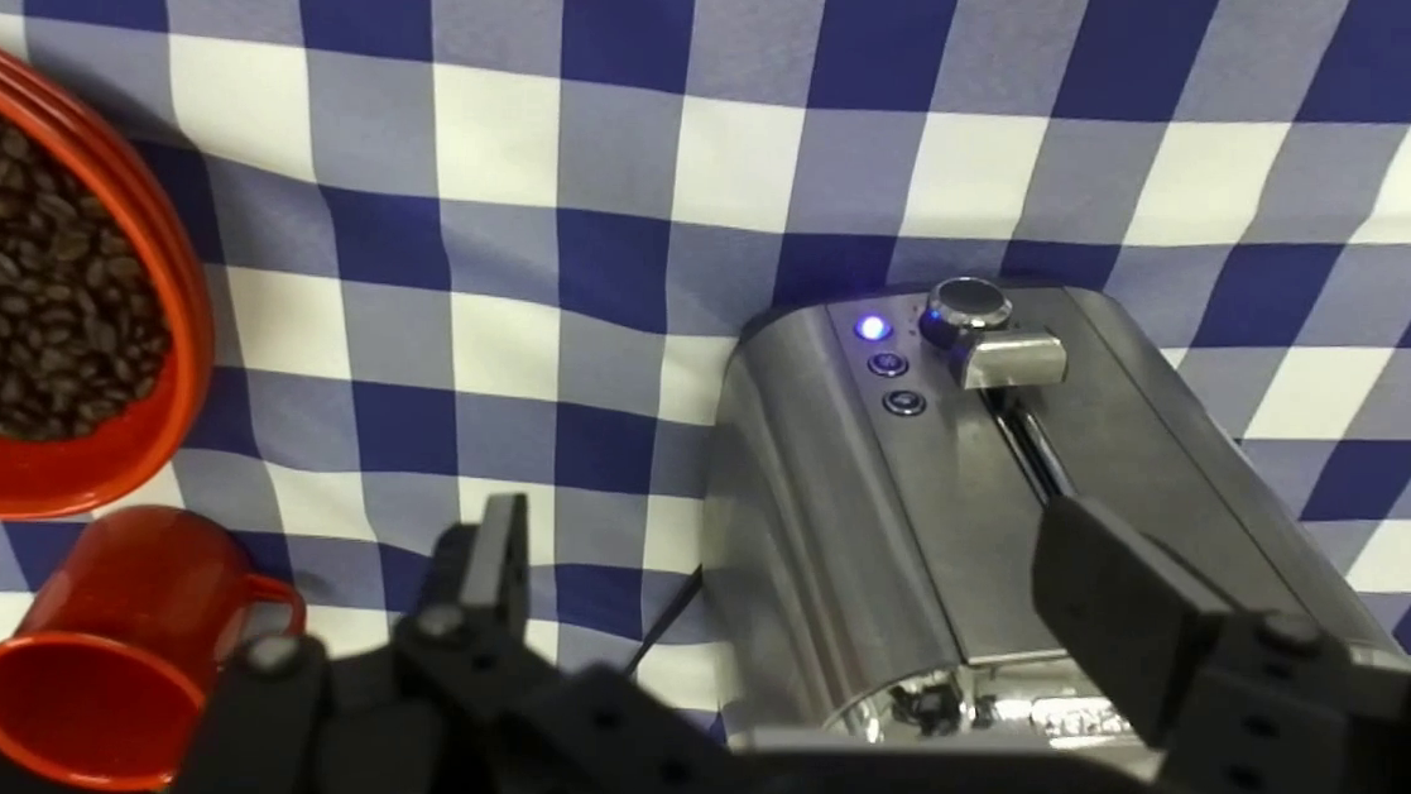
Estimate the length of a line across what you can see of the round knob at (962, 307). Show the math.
True size ~ 2.6 cm
Edge pixels: (919, 325), (1001, 292)
Apparent size = sqrt((1001 - 919)**2 + (325 - 292)**2) = 88 px
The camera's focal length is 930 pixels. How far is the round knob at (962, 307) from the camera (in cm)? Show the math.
Distance from the camera = focal length * true size / apparent size = 930 * 2.6 / 88 = 27.5 cm
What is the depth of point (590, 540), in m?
0.405
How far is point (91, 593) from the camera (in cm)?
34.5
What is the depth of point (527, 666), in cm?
10.7
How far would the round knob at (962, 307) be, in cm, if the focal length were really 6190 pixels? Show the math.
Distance from the camera = focal length * true size / apparent size = 6190 * 2.6 / 88 = 182.9 cm
